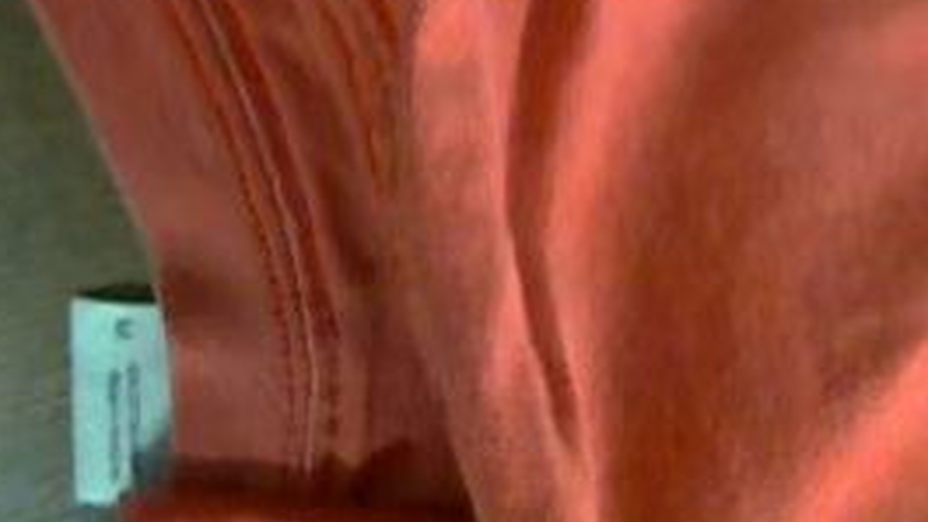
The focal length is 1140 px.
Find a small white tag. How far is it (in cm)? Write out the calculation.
Pixel: (117, 345)
Edges: (71, 397), (166, 397)
Apparent span = 166 - 71 = 95 px
Physical span ≈ 1.3 cm
Depth = focal length · physical span / apparent span = 1140 · 1.3 / 95 = 15.6 cm
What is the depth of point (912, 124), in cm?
17.2
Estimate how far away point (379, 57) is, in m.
0.145
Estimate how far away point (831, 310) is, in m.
0.176
